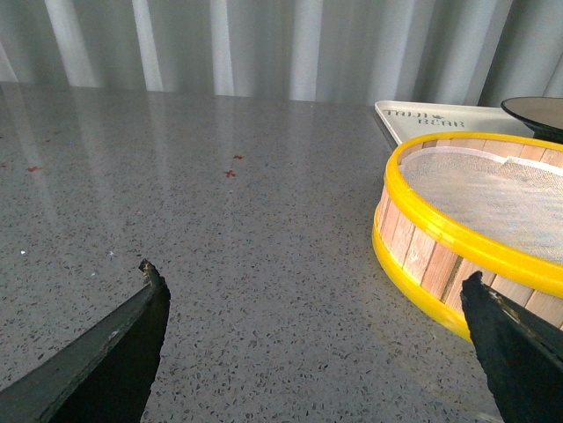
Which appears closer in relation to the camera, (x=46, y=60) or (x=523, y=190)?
(x=523, y=190)

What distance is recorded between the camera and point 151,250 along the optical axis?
0.275m

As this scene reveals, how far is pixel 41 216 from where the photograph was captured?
309mm

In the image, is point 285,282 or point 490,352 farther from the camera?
point 285,282

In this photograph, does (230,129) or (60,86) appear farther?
(60,86)

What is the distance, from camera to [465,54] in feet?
2.046

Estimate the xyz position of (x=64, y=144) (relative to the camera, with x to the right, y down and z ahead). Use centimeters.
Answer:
(-27.8, -9.2, 44.7)

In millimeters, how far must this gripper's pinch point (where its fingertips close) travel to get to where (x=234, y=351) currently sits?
121

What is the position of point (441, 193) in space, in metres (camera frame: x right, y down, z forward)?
(0.143, -0.021, 0.313)

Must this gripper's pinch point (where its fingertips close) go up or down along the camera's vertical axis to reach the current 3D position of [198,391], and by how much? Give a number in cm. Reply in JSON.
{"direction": "down", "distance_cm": 6.9}

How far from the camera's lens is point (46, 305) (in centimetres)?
22.4

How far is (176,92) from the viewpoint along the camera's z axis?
27.39 inches

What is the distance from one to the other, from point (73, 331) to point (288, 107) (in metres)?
0.530

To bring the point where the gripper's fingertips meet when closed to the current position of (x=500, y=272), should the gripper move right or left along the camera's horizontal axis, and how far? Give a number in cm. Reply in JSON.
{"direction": "right", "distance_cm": 10.9}

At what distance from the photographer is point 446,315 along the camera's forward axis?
0.724ft

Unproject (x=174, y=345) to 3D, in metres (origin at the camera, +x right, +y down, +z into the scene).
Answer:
(-0.062, 0.075, 0.204)

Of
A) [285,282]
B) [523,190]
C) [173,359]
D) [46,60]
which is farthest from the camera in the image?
[46,60]

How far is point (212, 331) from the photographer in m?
0.213

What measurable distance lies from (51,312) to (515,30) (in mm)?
797

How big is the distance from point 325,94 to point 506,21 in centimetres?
33.9

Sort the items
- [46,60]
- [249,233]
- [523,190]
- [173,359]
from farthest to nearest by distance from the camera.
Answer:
[46,60] > [523,190] > [249,233] > [173,359]

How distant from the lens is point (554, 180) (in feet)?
1.092

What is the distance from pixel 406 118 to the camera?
0.622 metres

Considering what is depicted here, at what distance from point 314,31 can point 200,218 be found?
461 millimetres

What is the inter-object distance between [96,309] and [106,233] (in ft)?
0.286

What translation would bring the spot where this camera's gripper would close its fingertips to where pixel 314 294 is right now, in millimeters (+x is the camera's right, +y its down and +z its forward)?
(14, 33, 142)

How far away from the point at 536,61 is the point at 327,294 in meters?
0.660
